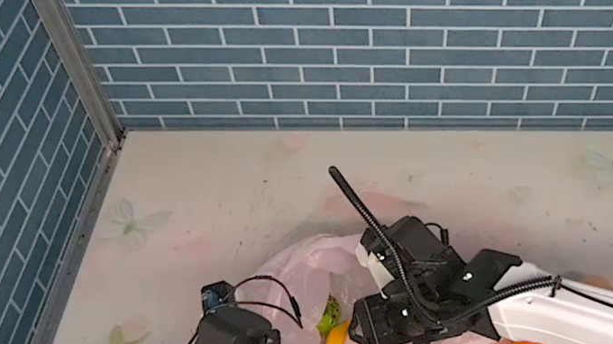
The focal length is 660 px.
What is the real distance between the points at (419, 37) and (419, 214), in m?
0.30
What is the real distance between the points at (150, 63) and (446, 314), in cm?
77.9
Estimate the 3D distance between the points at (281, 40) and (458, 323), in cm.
65.7
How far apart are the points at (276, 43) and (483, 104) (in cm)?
39.0
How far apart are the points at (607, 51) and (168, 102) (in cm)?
79.1
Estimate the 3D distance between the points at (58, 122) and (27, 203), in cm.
16.5
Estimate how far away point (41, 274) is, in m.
1.04
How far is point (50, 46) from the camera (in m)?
1.08
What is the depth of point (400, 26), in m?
1.10
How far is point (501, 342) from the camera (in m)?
0.64
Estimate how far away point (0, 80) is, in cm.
93.4
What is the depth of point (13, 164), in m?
0.96
